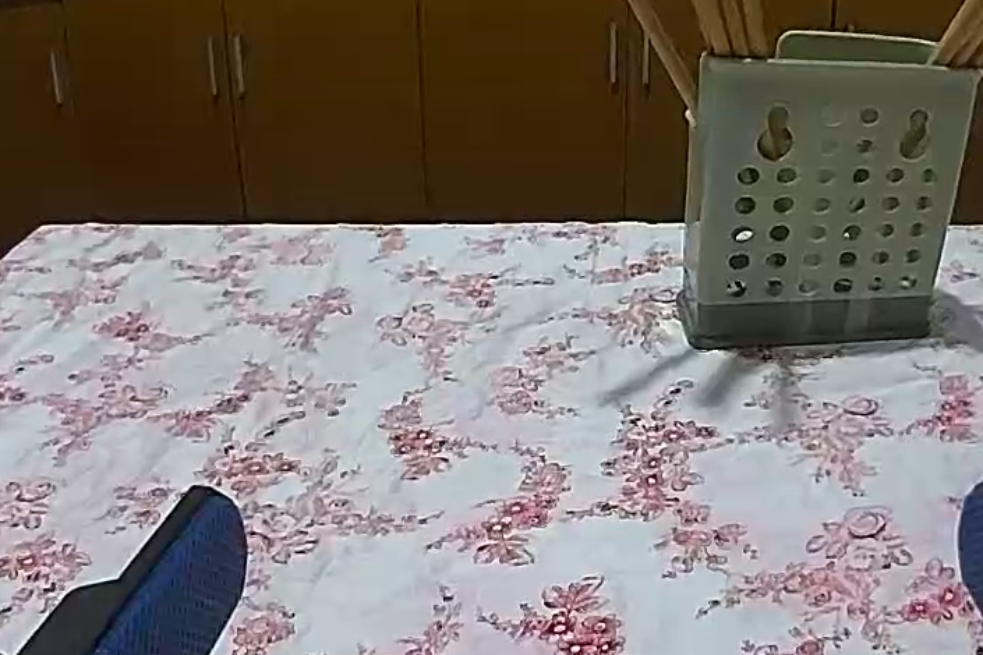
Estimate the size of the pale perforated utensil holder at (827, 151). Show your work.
Real size ≈ 15.6 cm
Opposite edges: (820, 341), (839, 34)
Size in pixels = sqrt((839 - 820)^2 + (341 - 34)^2) = 308 px
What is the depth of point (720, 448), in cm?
34.4
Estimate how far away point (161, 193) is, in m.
1.604
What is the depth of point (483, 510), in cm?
30.5
